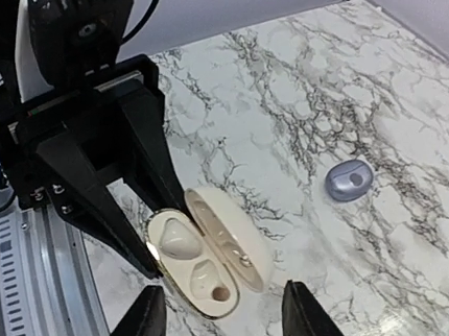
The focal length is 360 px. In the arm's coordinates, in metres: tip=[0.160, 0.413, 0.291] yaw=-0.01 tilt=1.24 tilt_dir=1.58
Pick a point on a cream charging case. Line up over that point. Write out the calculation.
Cream charging case: at (204, 256)
Where the gripper would land: below the image
Offset right in the image: about -0.010 m
Offset up in the image: about 0.031 m
Image right, in the arm's axes = (cos(yaw), sin(yaw)) = (cos(-0.01), sin(-0.01)) = (1.000, -0.010)
Image up, in the arm's axes = (-sin(yaw), cos(yaw)) = (0.010, 1.000)
Move = offset right * image right + offset up * image up = -0.010 * (1.000, -0.010) + 0.031 * (0.010, 1.000) = (-0.010, 0.031) m
Goal = tip + move = (0.160, 0.413) + (-0.010, 0.031) = (0.150, 0.444) m
Length of the move = sqrt((-0.010)^2 + 0.031^2) = 0.033 m
Lined up already (within 0.02 m)? 0.033 >= 0.02, so no
